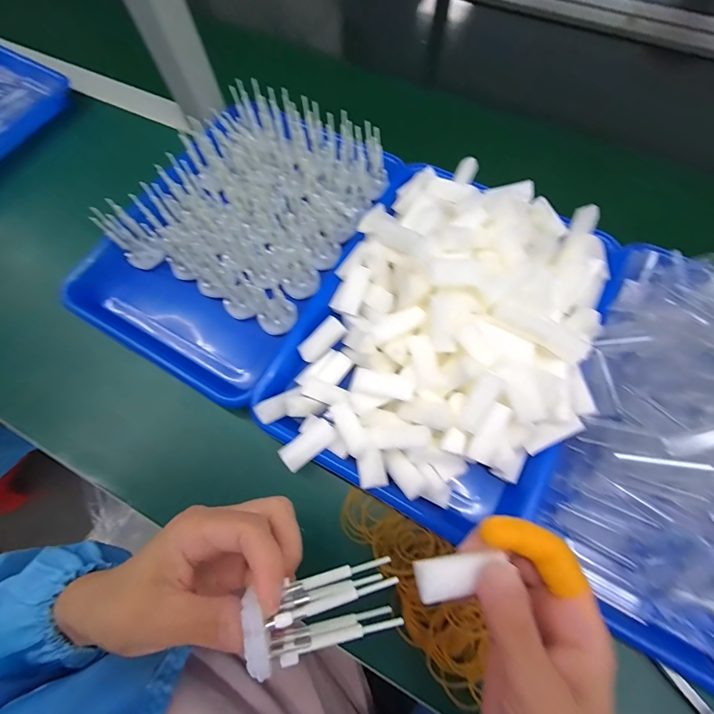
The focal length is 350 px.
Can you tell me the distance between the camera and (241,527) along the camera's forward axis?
0.586ft

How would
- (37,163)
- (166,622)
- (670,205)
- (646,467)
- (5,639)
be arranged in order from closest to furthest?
(166,622) < (5,639) < (646,467) < (37,163) < (670,205)

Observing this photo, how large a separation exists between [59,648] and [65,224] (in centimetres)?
52.7

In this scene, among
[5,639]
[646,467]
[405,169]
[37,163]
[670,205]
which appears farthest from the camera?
[670,205]

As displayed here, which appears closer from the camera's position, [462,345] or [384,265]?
[462,345]

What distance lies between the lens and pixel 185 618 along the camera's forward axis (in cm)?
16.7

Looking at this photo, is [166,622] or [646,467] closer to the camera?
[166,622]

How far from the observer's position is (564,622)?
176 millimetres

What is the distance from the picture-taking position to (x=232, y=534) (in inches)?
7.00

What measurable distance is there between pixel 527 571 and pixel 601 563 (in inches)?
5.06

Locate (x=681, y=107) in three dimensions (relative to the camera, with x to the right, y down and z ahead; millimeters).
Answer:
(1261, -969, 1356)

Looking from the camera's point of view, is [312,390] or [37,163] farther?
[37,163]

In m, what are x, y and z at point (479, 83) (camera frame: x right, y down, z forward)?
(0.467, -1.040, 1.331)

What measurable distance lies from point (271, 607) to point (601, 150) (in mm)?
2034

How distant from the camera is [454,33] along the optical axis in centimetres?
125.5

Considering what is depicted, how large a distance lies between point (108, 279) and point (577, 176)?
6.474ft

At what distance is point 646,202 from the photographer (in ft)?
4.831

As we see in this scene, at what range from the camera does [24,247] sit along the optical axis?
482 mm

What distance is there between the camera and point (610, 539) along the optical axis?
10.72 inches

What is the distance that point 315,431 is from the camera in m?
0.287

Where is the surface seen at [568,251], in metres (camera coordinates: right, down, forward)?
(0.194, -0.097, 0.321)

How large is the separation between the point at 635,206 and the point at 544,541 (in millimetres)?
1861

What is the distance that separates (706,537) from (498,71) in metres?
1.592
